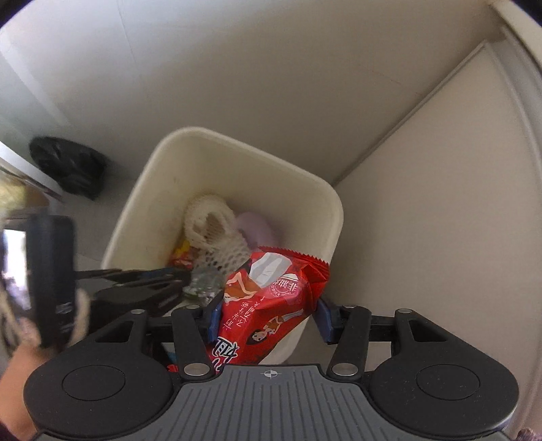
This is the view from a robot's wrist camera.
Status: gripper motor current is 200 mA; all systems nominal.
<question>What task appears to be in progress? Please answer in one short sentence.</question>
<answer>A red packet is being placed into or taken out of a white container.</answer>
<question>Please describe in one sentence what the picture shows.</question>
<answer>A black gripper holds a shiny red packet over a white container with several small items inside, with a grey surface around it and a dark object in the background on the left.</answer>
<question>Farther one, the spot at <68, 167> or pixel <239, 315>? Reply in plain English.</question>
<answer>The spot at <68, 167> lies farther out.</answer>
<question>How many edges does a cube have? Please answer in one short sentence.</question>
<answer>A cube has twelve edges.</answer>
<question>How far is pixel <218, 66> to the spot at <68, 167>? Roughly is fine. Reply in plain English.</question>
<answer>I'd say 64 cm.</answer>
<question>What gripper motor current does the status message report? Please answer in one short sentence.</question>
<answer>The reported gripper motor current is 200 mA.</answer>
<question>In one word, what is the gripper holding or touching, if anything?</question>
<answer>Packet</answer>
